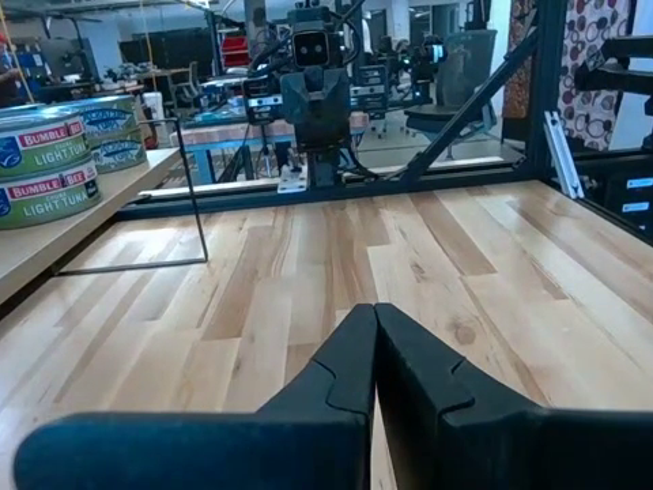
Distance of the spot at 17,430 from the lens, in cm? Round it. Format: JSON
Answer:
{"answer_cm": 33}
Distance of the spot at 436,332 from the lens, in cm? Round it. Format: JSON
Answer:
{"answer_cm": 38}
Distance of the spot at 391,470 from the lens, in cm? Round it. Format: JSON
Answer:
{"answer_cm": 26}
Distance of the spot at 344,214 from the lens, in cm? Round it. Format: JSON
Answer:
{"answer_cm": 68}
